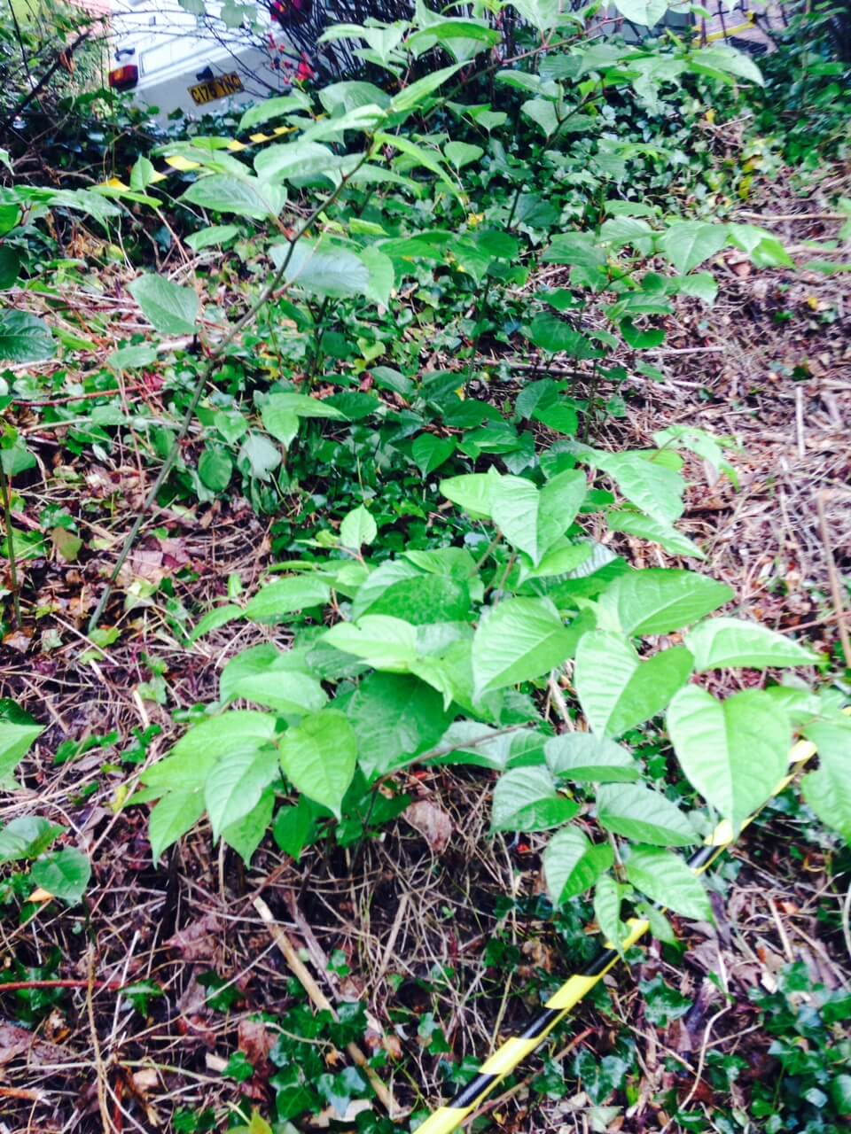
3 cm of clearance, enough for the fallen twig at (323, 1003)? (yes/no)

Yes

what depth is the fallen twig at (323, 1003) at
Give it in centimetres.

90.8

